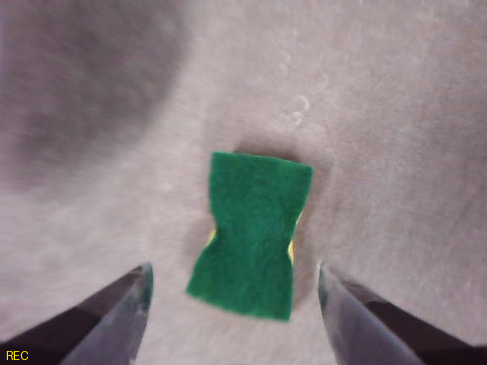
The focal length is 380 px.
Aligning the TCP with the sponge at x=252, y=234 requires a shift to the right.
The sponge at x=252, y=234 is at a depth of 23.6 cm.
